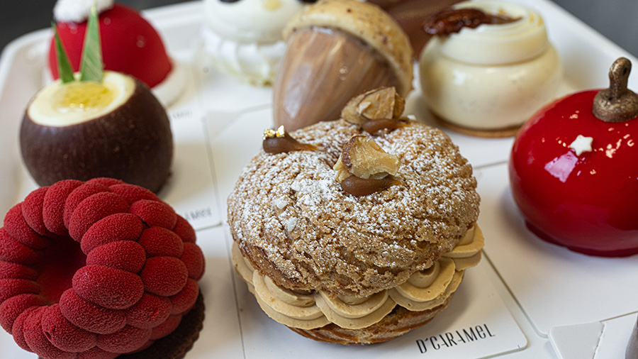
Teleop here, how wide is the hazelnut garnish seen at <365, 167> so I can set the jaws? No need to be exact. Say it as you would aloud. eighteen millimetres
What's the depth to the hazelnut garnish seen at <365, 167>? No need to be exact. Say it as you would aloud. two hundred thirty-eight millimetres
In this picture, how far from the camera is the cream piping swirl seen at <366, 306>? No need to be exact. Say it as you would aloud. two hundred forty-six millimetres
